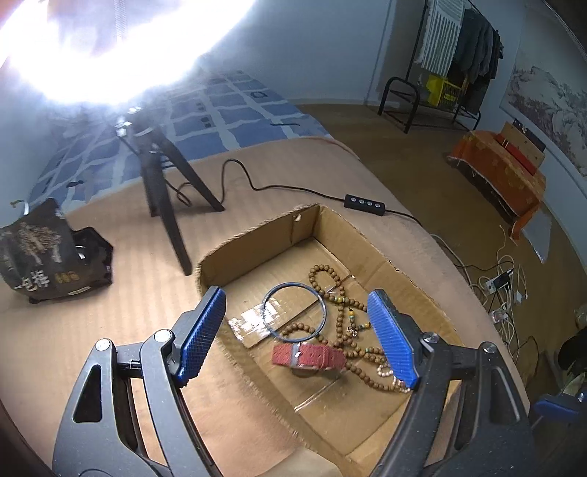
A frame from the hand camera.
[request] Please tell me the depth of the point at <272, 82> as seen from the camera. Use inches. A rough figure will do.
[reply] roughly 51in
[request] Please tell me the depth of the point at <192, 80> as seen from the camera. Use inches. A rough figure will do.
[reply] roughly 28in
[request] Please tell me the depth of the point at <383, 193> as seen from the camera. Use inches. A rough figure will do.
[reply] roughly 16in
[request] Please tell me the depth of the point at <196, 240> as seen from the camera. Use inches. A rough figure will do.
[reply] roughly 12in
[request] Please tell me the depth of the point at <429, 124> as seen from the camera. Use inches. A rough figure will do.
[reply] roughly 66in
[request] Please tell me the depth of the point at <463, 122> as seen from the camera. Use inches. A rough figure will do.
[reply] roughly 83in
